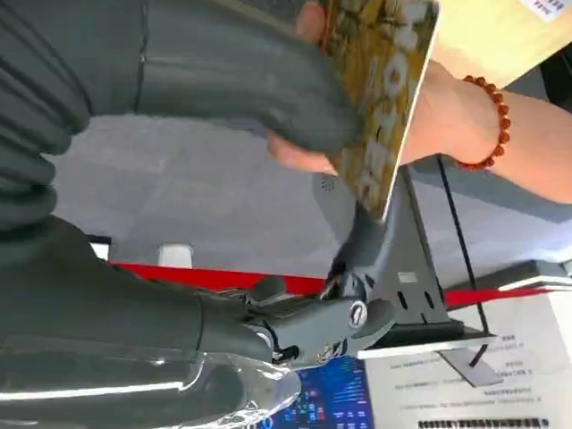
Q: What distance is the surface at (401, 280) from the camera at? Round it.
A: 1.0 m
Q: Let me know the depth of the surface at (201, 125). Round it.
A: 1.8 m
Q: In terms of distance to the camera, which is greater: the surface at (219, 149) or the surface at (543, 39)?
A: the surface at (219, 149)
Q: I need to know: is the surface at (520, 51) nearer the camera than the surface at (239, 159) is?
A: yep
Q: In this picture, how far from the camera is the surface at (173, 167)? Round it.
A: 2.1 m
Q: What's the spatial distance between the surface at (239, 159) and the surface at (401, 280)? Round it.
A: 1.3 m
